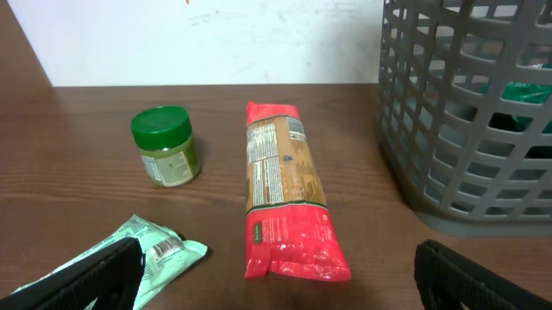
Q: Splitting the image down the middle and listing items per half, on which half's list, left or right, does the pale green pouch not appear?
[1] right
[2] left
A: [1] right
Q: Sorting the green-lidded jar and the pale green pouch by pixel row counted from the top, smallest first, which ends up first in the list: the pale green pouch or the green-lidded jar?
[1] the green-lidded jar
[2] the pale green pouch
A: [1] the green-lidded jar
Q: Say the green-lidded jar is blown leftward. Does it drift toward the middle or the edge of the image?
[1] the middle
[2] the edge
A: [2] the edge
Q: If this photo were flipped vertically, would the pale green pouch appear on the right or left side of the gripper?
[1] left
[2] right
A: [1] left
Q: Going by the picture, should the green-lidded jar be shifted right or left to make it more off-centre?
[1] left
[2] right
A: [1] left
